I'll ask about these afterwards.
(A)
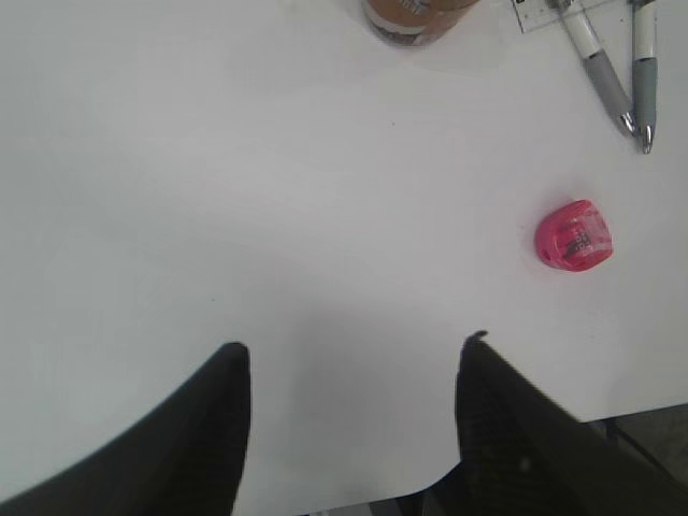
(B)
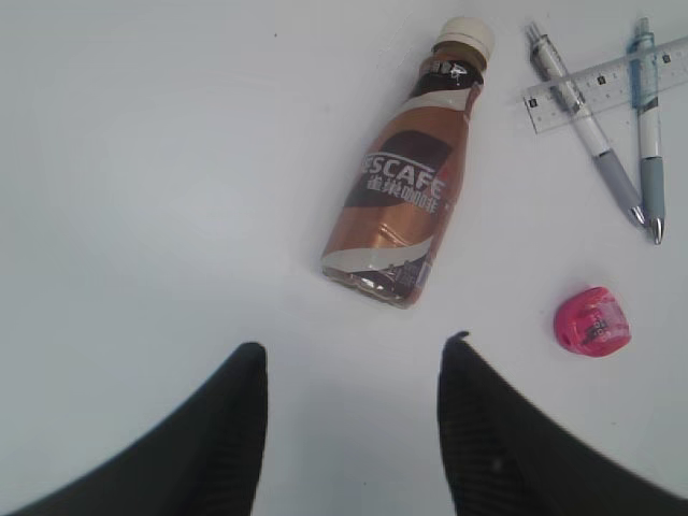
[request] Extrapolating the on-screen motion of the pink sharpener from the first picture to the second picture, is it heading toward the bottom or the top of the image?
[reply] The bottom
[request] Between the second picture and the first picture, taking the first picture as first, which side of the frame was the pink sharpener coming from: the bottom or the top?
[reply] The top
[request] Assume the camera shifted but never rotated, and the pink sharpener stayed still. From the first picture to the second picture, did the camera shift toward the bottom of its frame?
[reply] No
